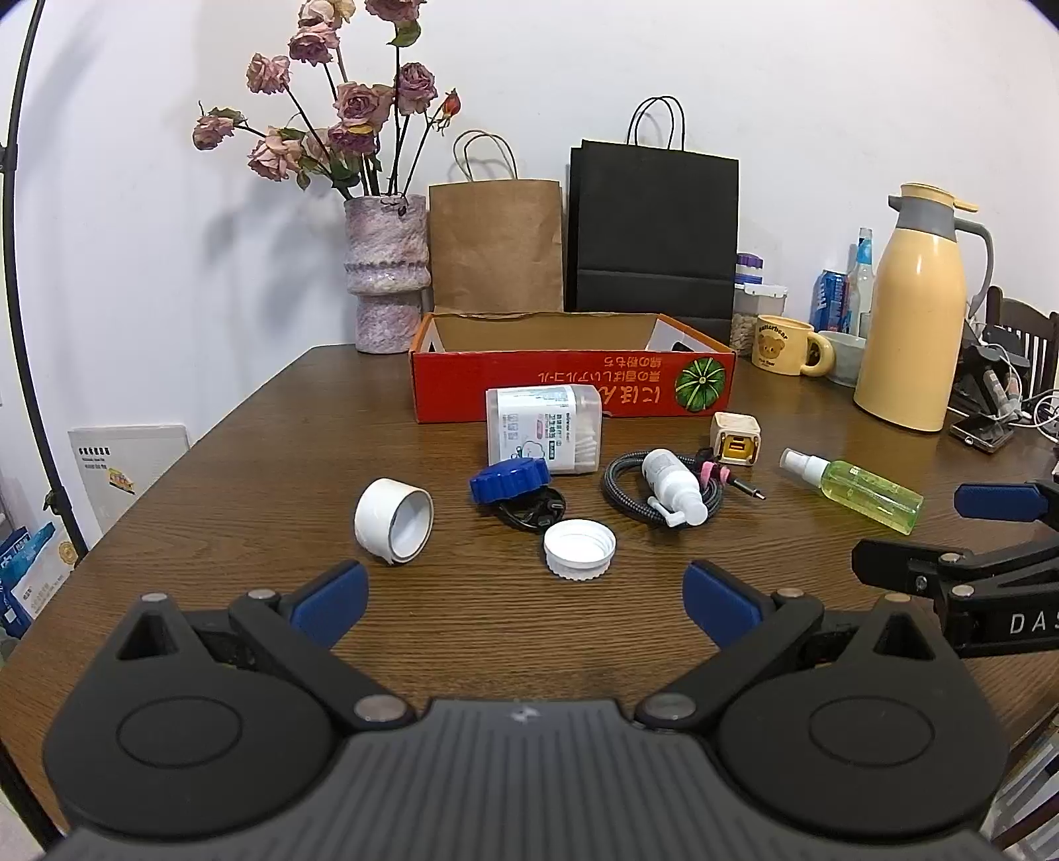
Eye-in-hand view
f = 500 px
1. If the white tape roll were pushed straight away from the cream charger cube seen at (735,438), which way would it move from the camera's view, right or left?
Left
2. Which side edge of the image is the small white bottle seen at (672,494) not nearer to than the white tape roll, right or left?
Left
